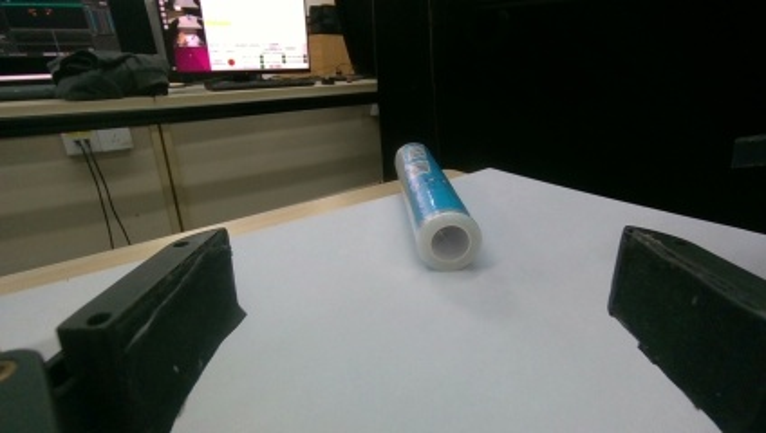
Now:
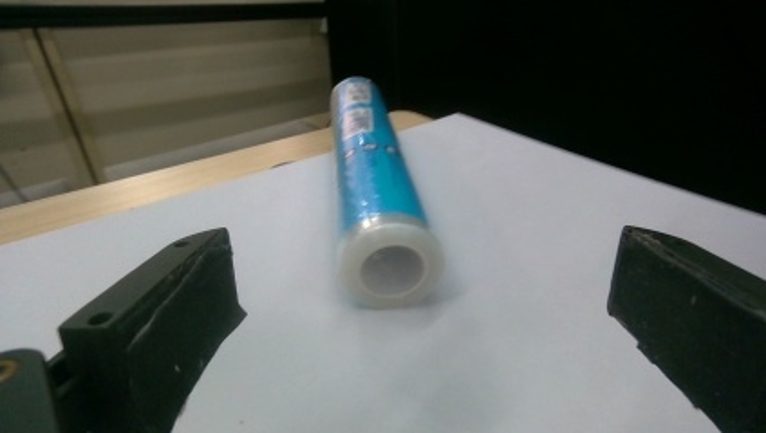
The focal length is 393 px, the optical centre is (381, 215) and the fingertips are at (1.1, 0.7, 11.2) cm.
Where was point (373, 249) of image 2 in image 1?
[438, 228]
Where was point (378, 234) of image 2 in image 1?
[440, 219]
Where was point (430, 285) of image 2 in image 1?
[473, 254]
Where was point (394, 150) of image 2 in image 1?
[446, 182]
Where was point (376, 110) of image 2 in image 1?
[431, 162]
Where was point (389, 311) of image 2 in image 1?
[447, 272]
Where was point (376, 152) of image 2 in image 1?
[435, 182]
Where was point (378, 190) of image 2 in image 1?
[438, 199]
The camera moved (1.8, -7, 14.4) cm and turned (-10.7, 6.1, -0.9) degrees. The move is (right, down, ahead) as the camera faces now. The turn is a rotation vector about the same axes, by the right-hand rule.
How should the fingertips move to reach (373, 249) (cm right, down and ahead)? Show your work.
Same point in image 1: (438, 228)
Lens distortion: small
Corrected for the turn = (438, 228) rotated by (10.7, -6.1, 0.9) degrees = (396, 155)
Parallax in y = 155 - 249 = -94 px
Pixels from centre = 155 - 215 = -60 px
Depth = (focal length * move down - pixels from centre * move ahead) / parallax = (393 * (-7) - (-60) * 14.4) / (-94) = (-2751 - (-864)) / (-94) = -1887 / (-94) = 20.1 cm
Right of the camera = (x - centre x) * depth / focal length = (373 - 381) * 20.1 / 393 = -0.4 cm
Down from the camera = (y - centre y) * depth / focal length = (249 - 215) * 20.1 / 393 = 1.7 cm
Offset = (right, down, depth) - fingertips = (-0.4, 1.7, 20.1) - (1.1, 0.7, 11.2) = (-1.5, 1.0, 8.9) cm
Between the fingers? no
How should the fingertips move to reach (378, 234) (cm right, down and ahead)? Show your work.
Same point in image 1: (440, 219)
Lens distortion: small
Corrected for the turn = (440, 219) rotated by (10.7, -6.1, 0.9) degrees = (399, 146)
Parallax in y = 146 - 234 = -88 px
Pixels from centre = 146 - 215 = -69 px
Depth = (focal length * move down - pixels from centre * move ahead) / parallax = (393 * (-7) - (-69) * 14.4) / (-88) = (-2751 - (-993.6)) / (-88) = -1757.4 / (-88) = 20.0 cm
Right of the camera = (x - centre x) * depth / focal length = (378 - 381) * 20.0 / 393 = -0.2 cm
Down from the camera = (y - centre y) * depth / focal length = (234 - 215) * 20.0 / 393 = 1.0 cm
Offset = (right, down, depth) - fingertips = (-0.2, 1.0, 20.0) - (1.1, 0.7, 11.2) = (-1.3, 0.3, 8.8) cm
Between the fingers? no
